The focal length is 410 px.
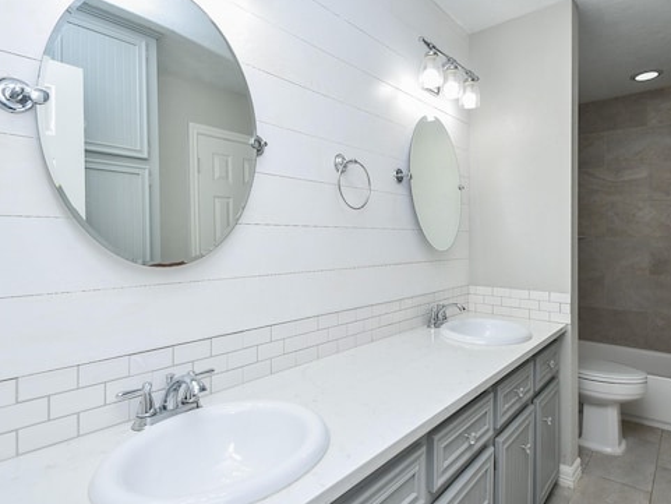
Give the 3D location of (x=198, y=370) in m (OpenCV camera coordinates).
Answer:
(-0.37, 0.32, 1.16)

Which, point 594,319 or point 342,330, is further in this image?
point 594,319

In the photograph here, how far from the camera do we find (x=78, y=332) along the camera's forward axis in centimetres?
96

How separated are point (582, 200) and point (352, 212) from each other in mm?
2860

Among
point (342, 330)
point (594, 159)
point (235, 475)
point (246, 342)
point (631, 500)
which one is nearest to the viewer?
point (235, 475)

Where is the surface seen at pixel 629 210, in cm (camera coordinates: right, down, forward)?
(247, -35, 324)

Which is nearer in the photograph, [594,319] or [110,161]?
[110,161]

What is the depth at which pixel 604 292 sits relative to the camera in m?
3.42

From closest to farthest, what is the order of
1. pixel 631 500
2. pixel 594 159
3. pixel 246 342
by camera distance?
pixel 246 342
pixel 631 500
pixel 594 159

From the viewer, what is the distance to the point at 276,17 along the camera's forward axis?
52.5 inches

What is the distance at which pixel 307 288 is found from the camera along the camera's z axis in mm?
1464

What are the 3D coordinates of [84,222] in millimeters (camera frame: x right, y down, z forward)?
(-545, -66, 946)

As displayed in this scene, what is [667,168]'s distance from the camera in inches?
120

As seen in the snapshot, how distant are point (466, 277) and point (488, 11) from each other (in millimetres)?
1473

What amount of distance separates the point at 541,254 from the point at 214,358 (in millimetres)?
1739

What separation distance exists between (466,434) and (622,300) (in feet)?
9.64

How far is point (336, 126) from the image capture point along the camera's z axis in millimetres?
1553

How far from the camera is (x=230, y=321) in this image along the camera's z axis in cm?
124

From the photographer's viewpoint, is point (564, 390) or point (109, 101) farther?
point (564, 390)

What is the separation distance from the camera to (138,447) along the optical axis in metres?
0.90

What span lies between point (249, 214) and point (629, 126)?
137 inches

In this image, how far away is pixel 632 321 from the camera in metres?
3.27

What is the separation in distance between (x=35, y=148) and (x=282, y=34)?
0.81 metres
